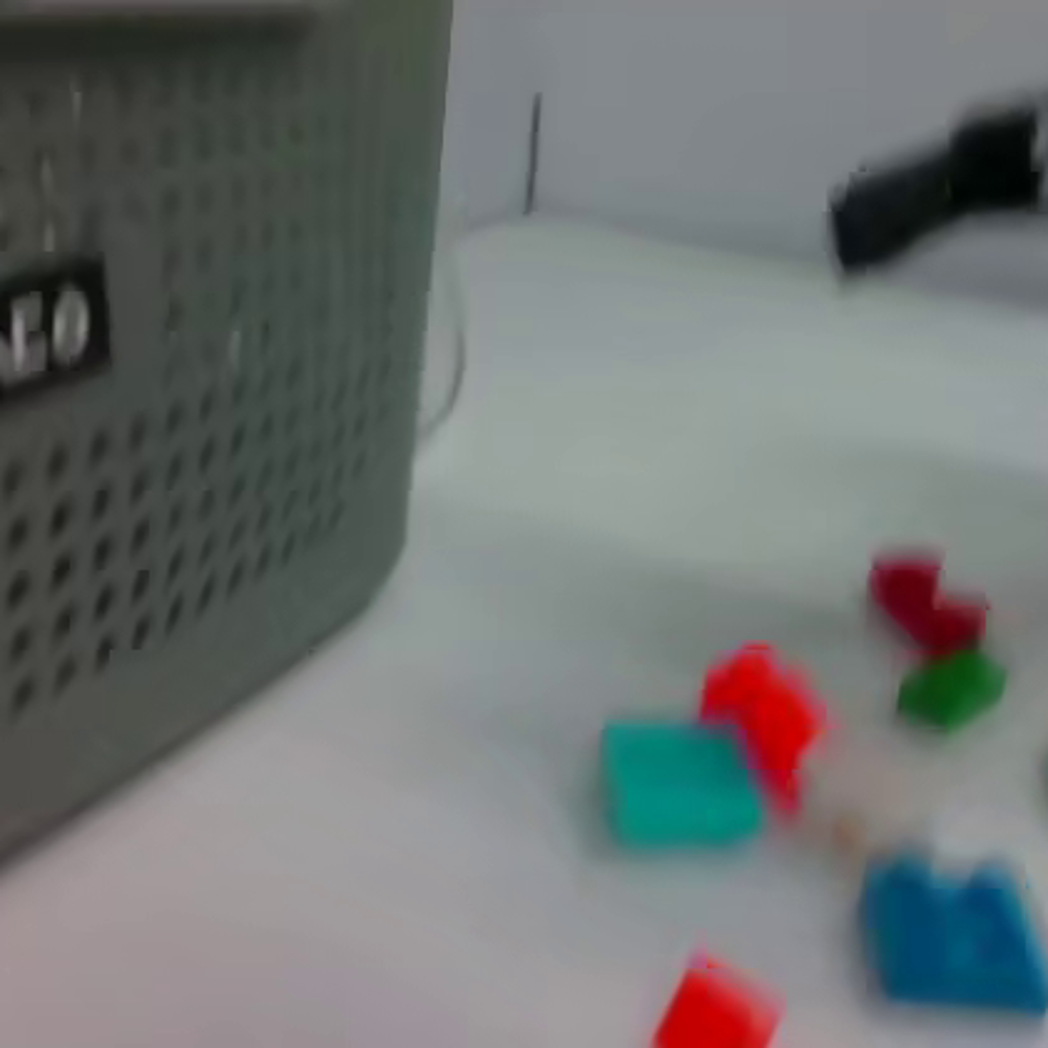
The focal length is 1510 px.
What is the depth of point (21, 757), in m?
0.284
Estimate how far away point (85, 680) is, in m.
0.295
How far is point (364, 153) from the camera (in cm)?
34.3
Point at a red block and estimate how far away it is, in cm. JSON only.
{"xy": [718, 1009], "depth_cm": 25.9}
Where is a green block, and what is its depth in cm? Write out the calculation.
Location: (952, 688)
Edge pixels: (937, 662), (967, 722)
Span in the image = sqrt((967 - 937)^2 + (722 - 662)^2) = 67 px
Actual span ≈ 1.7 cm
Depth = focal length * actual span / span in the image = 1510 * 1.7 / 67 = 38.3 cm
